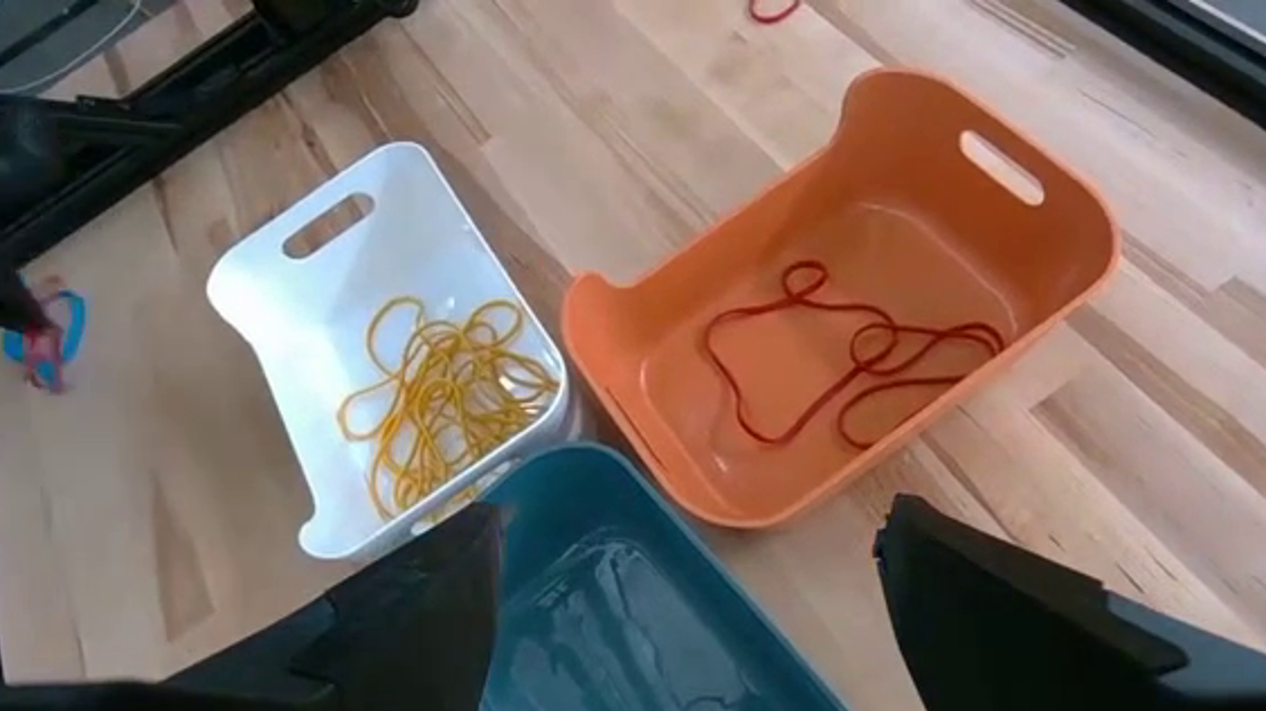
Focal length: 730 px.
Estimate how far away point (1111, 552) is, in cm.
30.9
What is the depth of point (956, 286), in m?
0.364
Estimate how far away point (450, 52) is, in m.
0.529
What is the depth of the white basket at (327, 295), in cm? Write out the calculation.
Physical size ≈ 14.8 cm
Edges: (281, 417), (505, 270)
Size in pixels = √((505 - 281)² + (417 - 270)²) = 268 px
Distance = focal length × physical size / size in pixels = 730 × 14.8 / 268 = 40.3 cm
